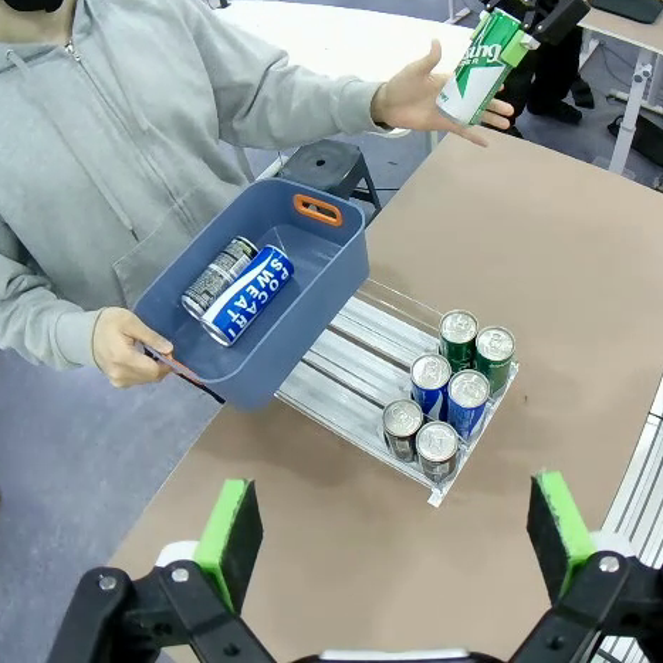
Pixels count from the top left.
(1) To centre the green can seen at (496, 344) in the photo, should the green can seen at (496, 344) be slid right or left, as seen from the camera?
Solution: left
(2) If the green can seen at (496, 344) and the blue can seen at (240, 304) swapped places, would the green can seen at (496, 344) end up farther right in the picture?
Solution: no
